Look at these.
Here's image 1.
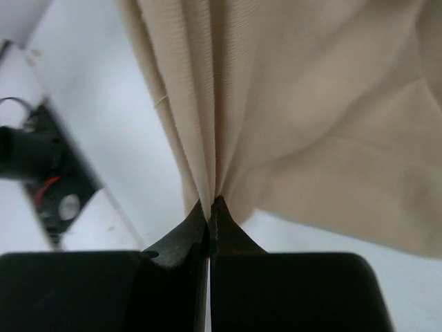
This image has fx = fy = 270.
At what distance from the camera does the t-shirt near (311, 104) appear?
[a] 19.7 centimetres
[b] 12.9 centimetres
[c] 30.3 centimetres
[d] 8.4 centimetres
a

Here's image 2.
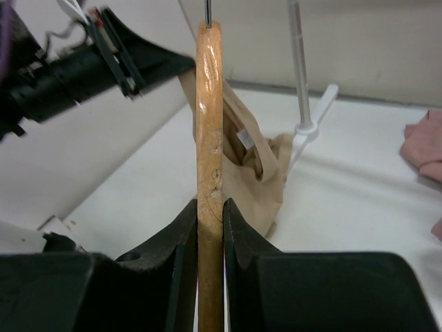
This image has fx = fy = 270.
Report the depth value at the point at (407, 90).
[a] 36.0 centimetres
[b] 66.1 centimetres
b

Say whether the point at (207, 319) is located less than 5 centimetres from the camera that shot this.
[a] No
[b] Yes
a

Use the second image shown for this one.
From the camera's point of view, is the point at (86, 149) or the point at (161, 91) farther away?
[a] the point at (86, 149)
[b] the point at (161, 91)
b

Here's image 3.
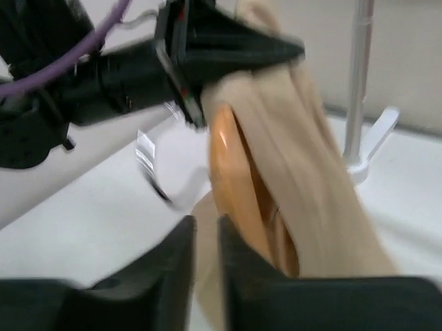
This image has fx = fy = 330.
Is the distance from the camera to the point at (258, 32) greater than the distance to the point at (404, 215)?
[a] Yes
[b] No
b

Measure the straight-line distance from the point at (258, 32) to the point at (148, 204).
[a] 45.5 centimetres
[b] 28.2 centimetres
a

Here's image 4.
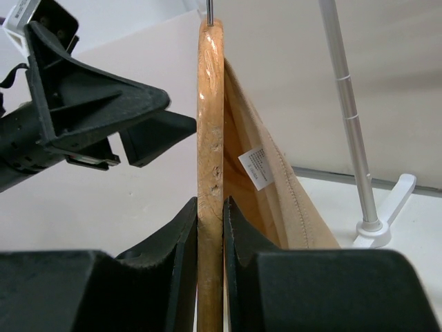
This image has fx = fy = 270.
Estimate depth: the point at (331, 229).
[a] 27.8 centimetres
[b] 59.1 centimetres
b

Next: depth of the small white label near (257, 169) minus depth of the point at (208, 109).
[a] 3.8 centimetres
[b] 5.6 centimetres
b

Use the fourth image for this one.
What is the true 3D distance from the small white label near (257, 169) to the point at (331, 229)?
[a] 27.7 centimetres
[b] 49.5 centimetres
b

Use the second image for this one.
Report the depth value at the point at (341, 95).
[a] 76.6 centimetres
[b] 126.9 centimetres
a

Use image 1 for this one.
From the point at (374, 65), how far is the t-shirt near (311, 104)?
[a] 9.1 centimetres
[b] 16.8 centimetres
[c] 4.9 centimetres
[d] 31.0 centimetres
c

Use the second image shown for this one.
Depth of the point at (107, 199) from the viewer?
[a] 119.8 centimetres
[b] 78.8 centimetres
b

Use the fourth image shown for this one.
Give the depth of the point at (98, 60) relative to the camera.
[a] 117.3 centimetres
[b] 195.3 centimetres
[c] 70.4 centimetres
c

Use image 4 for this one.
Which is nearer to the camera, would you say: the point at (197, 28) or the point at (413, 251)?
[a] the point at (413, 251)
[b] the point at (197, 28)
a

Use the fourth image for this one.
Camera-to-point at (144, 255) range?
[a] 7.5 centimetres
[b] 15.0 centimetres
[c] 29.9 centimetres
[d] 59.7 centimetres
a

